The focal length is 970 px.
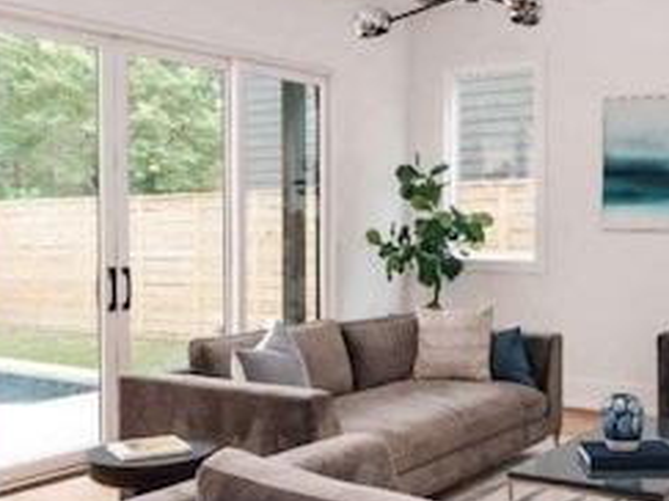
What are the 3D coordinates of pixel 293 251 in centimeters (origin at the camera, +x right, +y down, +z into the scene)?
(-24, 1, 632)

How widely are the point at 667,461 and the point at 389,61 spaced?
426 cm

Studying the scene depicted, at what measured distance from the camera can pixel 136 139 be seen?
5337 mm

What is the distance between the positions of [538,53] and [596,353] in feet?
6.65

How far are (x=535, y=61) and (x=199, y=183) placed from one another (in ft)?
7.77

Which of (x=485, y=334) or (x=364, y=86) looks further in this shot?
(x=364, y=86)

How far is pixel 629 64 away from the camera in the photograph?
19.6 ft

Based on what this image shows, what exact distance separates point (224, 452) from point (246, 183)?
4009 millimetres

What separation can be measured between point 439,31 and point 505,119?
0.83 meters

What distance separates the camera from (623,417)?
11.4ft

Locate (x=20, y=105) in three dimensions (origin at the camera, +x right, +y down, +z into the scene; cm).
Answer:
(-143, -67, 489)

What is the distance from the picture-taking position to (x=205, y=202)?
5717 mm

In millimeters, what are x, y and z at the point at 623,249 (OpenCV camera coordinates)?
(1844, -12, 5999)

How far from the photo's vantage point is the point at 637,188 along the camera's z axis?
5.91 m

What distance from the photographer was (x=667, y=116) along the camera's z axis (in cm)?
578

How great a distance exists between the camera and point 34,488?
4.82m

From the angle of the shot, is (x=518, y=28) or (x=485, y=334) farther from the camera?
(x=518, y=28)

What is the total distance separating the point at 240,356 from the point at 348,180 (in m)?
2.67

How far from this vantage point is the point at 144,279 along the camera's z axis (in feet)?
17.6

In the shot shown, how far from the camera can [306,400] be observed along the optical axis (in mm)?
3695

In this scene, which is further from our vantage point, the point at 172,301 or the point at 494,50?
the point at 494,50
